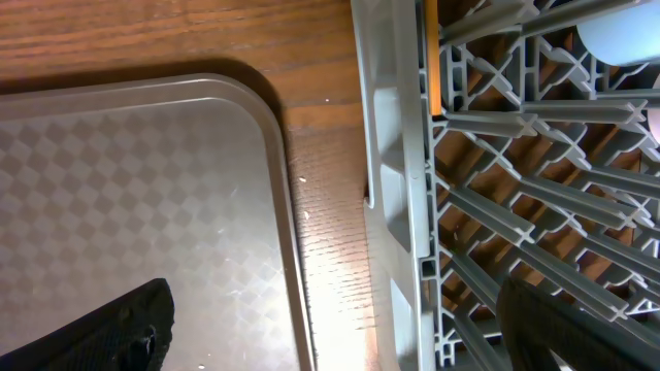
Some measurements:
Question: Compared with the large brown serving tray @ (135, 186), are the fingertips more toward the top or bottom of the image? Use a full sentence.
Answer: The fingertips are closer to the bottom edge than the large brown serving tray @ (135, 186).

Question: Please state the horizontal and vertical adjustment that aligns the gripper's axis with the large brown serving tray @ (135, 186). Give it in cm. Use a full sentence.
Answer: It's 13.7 cm left and 2.8 cm down in the gripper's frame.

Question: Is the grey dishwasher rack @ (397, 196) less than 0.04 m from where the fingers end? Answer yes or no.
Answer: no

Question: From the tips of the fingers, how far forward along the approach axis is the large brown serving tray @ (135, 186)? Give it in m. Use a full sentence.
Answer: Along the gripper's pointing direction, the large brown serving tray @ (135, 186) lies ahead of the fingertips by 0.142 m.

